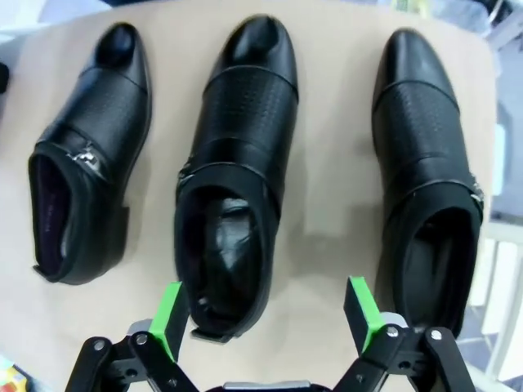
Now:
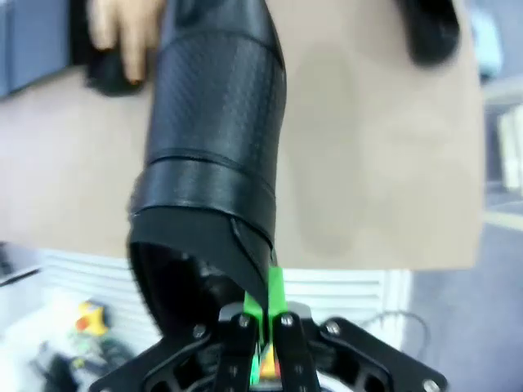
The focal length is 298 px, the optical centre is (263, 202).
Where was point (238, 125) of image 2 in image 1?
moved
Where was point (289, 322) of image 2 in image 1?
on the gripper
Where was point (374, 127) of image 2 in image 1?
[300, 375]
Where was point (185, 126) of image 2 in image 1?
moved
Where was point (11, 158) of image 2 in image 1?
out of view
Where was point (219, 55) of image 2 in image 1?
moved
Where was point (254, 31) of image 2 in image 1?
moved
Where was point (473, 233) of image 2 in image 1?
out of view
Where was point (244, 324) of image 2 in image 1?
on the gripper
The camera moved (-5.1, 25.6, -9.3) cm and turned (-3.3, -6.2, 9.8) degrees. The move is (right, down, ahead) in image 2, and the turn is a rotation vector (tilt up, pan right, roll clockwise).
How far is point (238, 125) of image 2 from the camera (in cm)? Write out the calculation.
Match in image 1: it moved, so can't triangulate
Depth ≈ 12.9 cm
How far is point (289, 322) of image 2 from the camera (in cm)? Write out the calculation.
Match in image 1: it moves with the camera, so can't triangulate
Depth ≈ 10.6 cm
